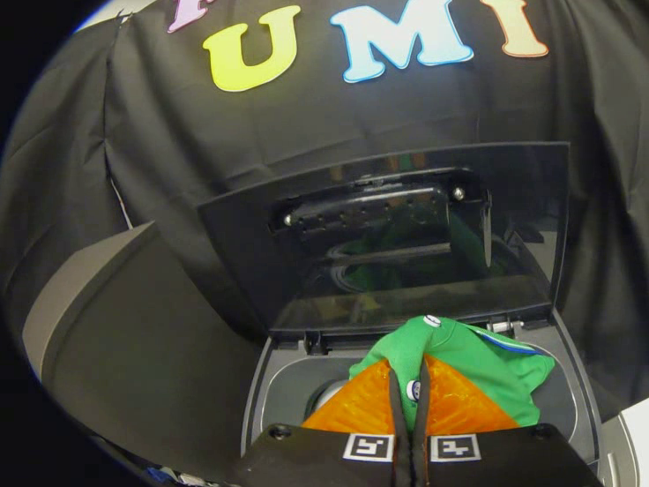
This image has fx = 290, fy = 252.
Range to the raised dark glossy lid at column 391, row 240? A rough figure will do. 257 mm
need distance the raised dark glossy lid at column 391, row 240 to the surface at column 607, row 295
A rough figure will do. 879 mm
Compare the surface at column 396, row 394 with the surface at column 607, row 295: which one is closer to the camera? the surface at column 396, row 394
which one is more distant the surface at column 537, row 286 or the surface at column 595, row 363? the surface at column 595, row 363
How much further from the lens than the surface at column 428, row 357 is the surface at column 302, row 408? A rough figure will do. 209 mm
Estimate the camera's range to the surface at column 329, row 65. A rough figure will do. 676 mm
